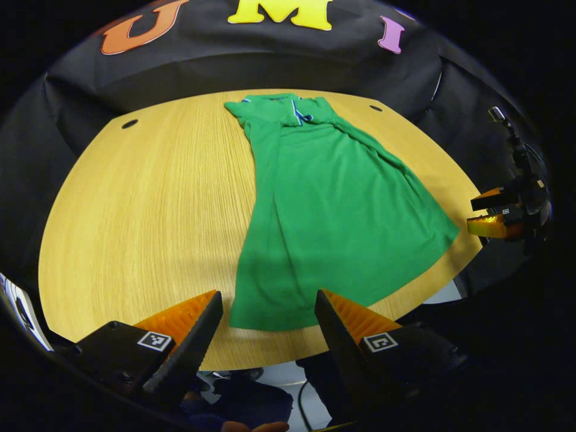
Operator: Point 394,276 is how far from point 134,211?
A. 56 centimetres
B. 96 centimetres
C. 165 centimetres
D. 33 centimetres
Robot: D. 33 centimetres
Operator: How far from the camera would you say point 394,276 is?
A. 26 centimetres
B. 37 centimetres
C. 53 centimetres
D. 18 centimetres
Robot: D. 18 centimetres
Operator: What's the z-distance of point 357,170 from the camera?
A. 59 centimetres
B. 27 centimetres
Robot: B. 27 centimetres
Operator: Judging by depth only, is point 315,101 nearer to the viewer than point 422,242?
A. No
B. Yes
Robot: A. No
